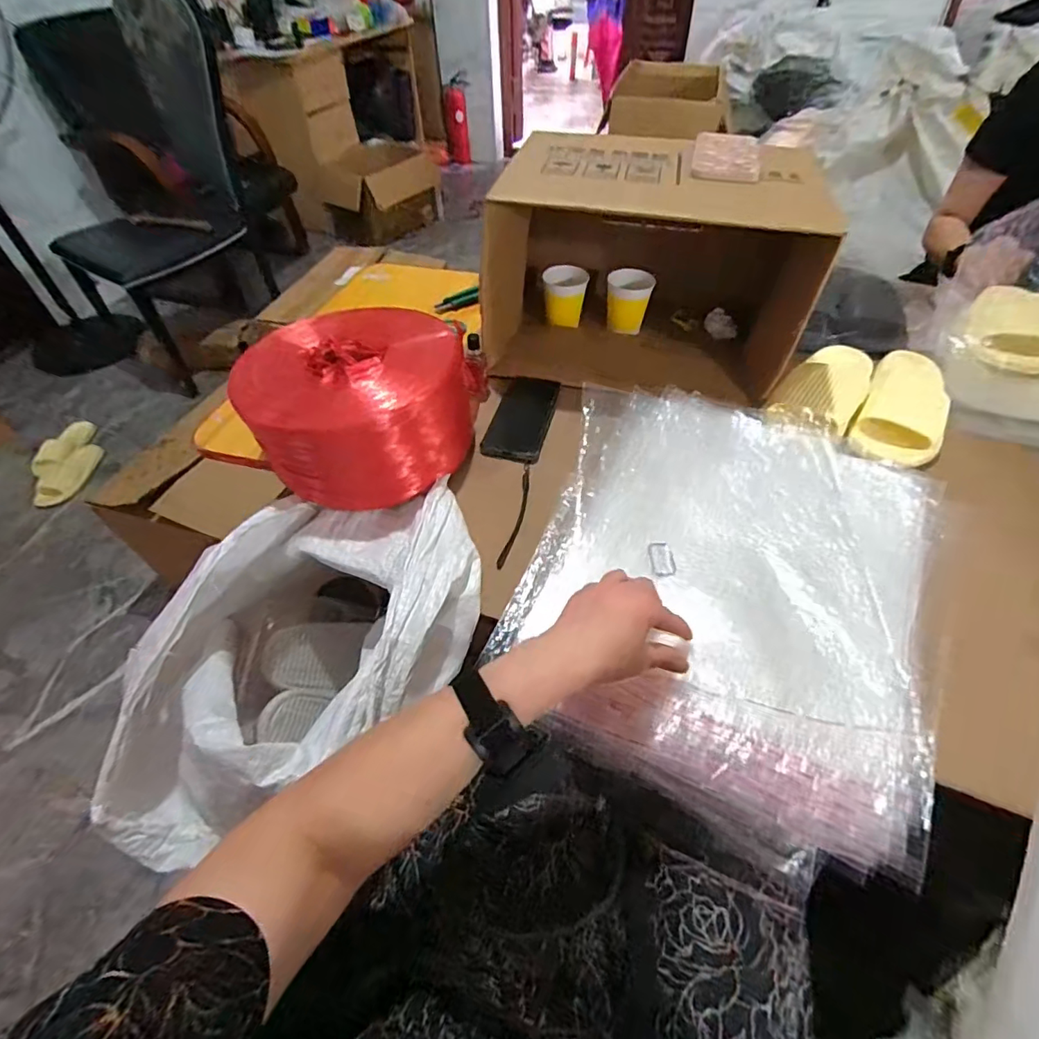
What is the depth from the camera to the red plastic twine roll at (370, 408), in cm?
65.6
